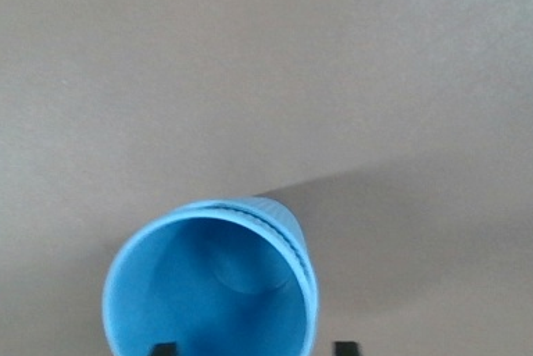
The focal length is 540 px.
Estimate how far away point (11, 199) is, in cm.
34.0
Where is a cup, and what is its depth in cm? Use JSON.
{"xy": [207, 317], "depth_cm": 26.0}
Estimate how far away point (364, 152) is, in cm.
31.5
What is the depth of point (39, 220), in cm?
34.0
